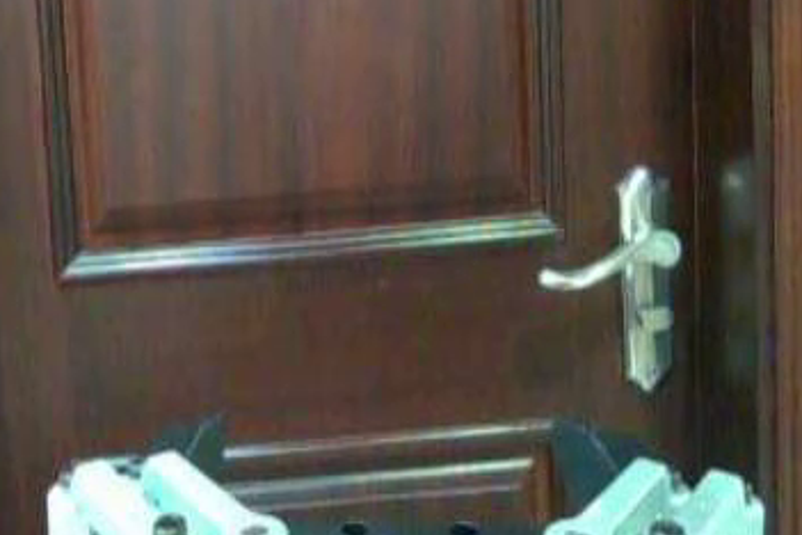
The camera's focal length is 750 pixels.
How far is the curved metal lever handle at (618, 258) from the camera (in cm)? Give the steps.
True size: about 11.6 cm
Edge pixels: (539, 280), (680, 242)
Apparent size = sqrt((680 - 539)^2 + (280 - 242)^2) = 146 px
Distance = focal length * true size / apparent size = 750 * 11.6 / 146 = 59.6 cm
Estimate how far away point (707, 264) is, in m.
0.61
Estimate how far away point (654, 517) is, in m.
0.15
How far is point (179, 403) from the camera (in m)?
0.65
